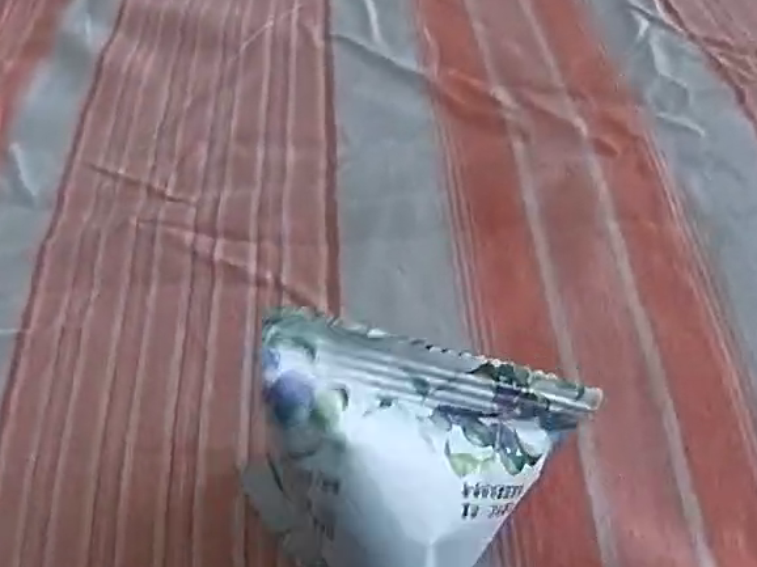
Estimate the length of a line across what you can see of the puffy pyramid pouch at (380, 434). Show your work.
True size: about 4.3 cm
Edge pixels: (260, 342), (501, 528)
Apparent size = sqrt((501 - 260)^2 + (528 - 342)^2) = 304 px
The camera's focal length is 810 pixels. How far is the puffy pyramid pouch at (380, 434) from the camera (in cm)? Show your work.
Distance = focal length * true size / apparent size = 810 * 4.3 / 304 = 11.5 cm
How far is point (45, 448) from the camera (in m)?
0.168
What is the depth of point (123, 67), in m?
0.248
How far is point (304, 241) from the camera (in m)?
0.186
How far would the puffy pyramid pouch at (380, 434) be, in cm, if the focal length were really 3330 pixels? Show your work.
Distance = focal length * true size / apparent size = 3330 * 4.3 / 304 = 47.1 cm
